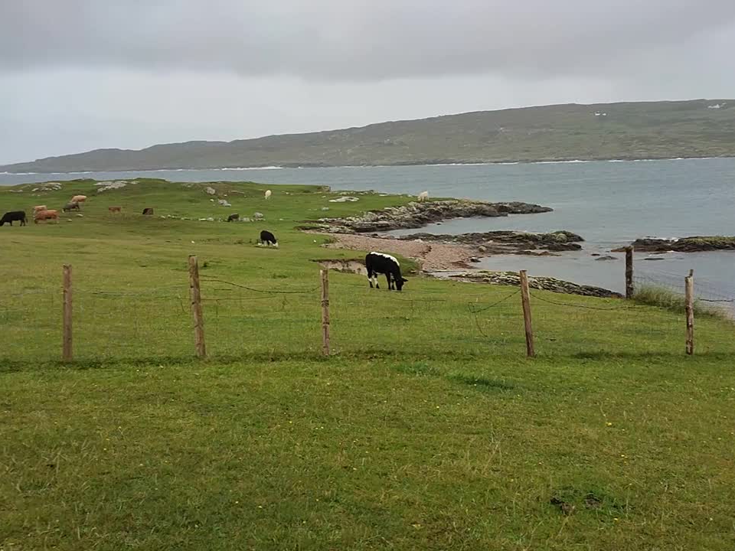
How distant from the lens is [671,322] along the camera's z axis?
25817 mm

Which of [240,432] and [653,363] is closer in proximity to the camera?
[240,432]

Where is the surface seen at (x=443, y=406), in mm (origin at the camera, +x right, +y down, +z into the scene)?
(1481, 2548, 13575)

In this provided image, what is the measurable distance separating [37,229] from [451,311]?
116ft

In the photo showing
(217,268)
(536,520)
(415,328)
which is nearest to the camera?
(536,520)

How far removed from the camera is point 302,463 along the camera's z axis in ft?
35.1

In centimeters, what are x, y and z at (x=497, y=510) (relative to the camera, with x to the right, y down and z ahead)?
(174, 315, 935)

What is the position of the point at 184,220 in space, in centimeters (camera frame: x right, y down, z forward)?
(-1602, -488, 6270)

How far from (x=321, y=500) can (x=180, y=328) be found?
39.1 feet

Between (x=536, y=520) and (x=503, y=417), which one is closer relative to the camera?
(x=536, y=520)

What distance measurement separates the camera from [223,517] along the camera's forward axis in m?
9.07

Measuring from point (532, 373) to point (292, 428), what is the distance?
673 cm

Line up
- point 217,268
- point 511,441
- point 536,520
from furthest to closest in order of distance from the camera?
point 217,268, point 511,441, point 536,520

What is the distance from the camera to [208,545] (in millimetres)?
8449

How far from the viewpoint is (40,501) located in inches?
369

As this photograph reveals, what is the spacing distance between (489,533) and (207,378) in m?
8.15

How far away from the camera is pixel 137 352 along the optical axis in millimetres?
17413

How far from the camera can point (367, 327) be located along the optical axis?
71.1ft

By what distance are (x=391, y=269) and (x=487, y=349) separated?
14705mm

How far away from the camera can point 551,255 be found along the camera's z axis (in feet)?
204

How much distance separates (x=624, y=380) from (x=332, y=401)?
713 cm

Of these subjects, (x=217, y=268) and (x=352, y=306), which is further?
(x=217, y=268)

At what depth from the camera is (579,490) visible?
393 inches
